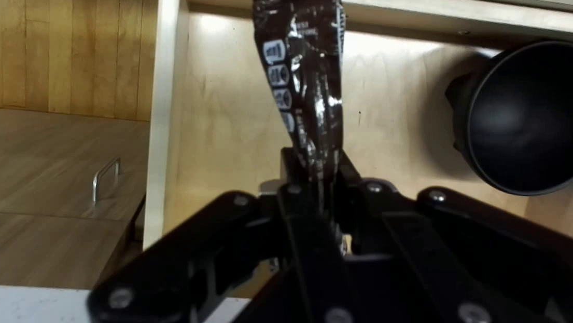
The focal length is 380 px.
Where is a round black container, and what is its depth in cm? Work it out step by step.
Pixel: (521, 120)
Endpoints: (509, 50), (509, 193)
Apparent size = 193 - 50 = 143 px
True size ~ 11.1 cm
Depth = focal length * true size / apparent size = 380 * 11.1 / 143 = 29.5 cm
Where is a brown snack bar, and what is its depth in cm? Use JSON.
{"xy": [308, 63], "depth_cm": 12.5}
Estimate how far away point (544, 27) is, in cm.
24.6
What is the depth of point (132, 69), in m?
1.023
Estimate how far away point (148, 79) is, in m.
1.028
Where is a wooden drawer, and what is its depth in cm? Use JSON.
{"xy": [220, 105], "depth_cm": 34.0}
